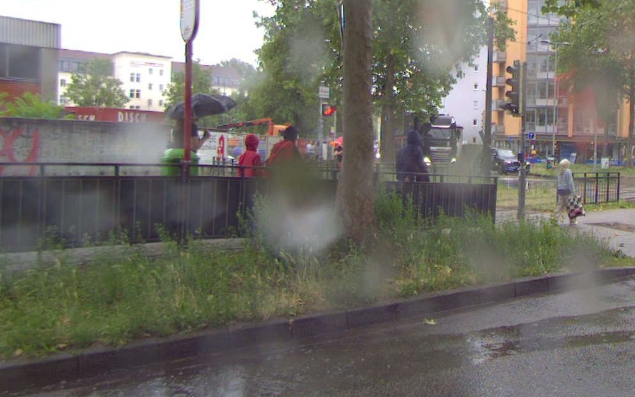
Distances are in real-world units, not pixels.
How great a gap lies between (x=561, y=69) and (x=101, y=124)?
45.0 metres

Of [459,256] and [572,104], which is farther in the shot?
[572,104]

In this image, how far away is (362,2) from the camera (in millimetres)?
7078

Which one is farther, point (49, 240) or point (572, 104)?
point (572, 104)

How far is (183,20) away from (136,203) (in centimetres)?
210

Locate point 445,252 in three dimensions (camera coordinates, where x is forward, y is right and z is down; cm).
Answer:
(709, 146, 60)

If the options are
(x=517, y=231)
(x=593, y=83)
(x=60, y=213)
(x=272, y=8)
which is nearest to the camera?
(x=60, y=213)

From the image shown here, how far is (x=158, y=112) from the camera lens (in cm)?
818

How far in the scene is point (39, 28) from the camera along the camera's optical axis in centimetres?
2221

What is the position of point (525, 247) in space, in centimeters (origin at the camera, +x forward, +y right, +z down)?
(783, 268, 61)

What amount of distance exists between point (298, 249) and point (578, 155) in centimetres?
6447

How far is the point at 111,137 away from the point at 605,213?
1366 centimetres

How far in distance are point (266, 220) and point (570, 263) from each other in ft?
12.3

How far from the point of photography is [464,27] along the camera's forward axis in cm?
3164

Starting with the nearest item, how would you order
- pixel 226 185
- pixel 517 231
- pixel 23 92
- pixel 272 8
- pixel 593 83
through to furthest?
pixel 226 185 < pixel 517 231 < pixel 23 92 < pixel 272 8 < pixel 593 83

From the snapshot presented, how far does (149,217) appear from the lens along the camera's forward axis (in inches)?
299

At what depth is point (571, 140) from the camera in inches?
2515

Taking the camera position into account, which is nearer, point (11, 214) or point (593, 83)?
point (11, 214)

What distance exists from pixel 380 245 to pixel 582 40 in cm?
4675

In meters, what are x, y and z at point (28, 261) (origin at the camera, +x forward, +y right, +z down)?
(5.99, -2.41, 0.49)

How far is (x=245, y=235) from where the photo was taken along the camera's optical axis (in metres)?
6.66

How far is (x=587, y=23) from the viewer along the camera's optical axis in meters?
45.5

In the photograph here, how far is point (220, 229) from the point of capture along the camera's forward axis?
8.07 metres
